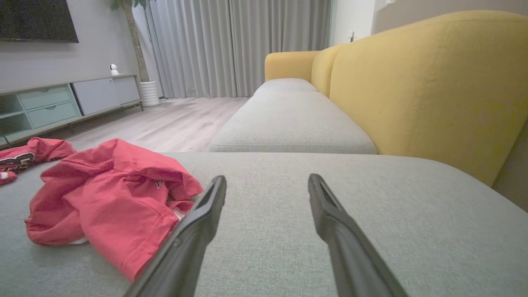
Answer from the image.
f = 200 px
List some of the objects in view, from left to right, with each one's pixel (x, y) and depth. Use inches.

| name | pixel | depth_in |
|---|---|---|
| red shirt | [121, 196] | 8.7 |
| potted tree | [150, 97] | 122.6 |
| white plant pot | [151, 97] | 123.0 |
| gray curtain | [203, 48] | 137.6 |
| yellow gray sofa | [440, 230] | 9.5 |
| yellow gray sofa | [451, 89] | 18.1 |

